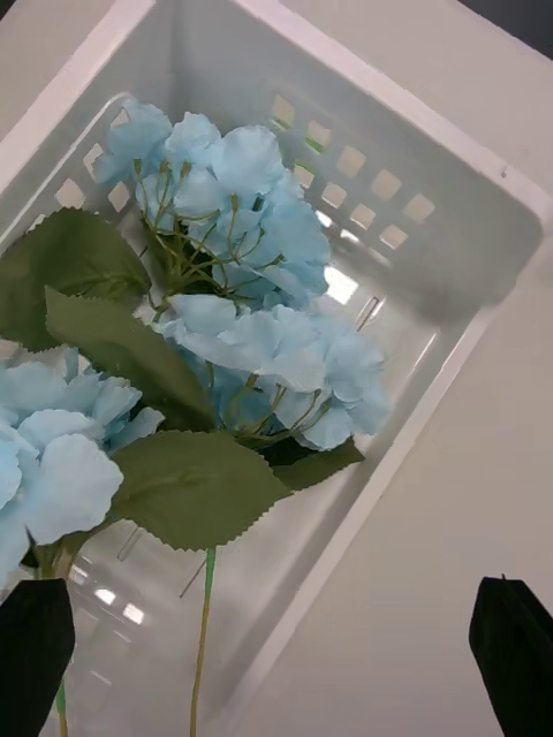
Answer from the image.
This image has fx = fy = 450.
(1) Along the viewing direction, how far away is the spot at 408,274? Tell me briefly.
Solution: Seen from the camera, the spot at 408,274 lies at a depth of 328 millimeters.
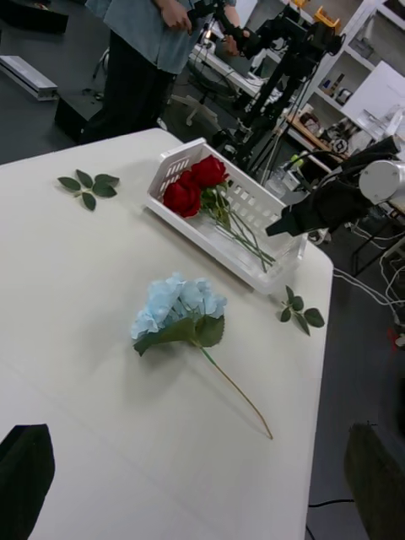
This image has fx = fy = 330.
(2) Along the viewing direction, how far away is the spot at 135,204? Tell me briefly.
Solution: Seen from the camera, the spot at 135,204 lies at a depth of 729 millimeters.
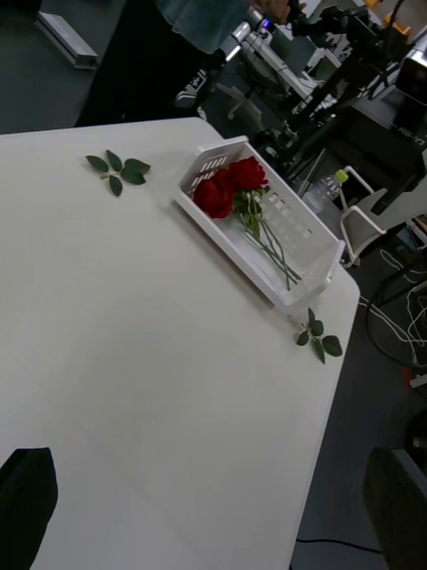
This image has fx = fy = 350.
(3) Along the viewing direction, how far away is the spot at 107,549? Tell me briefly.
Solution: Seen from the camera, the spot at 107,549 lies at a depth of 334 millimeters.
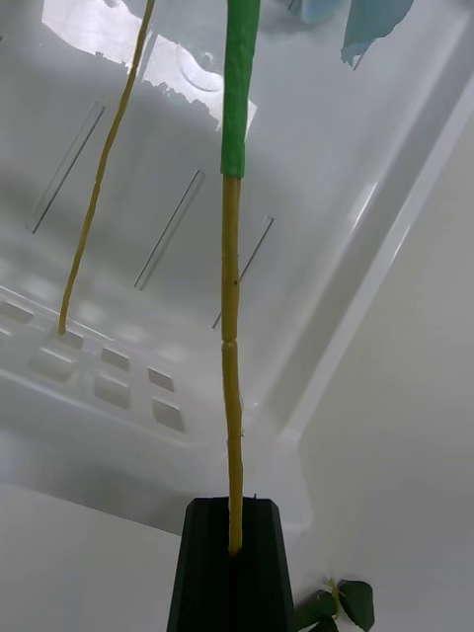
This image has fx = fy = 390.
(4) Along the viewing direction, how far away is the spot at 78,553? Tell me briefly.
Solution: Seen from the camera, the spot at 78,553 lies at a depth of 235 millimeters.
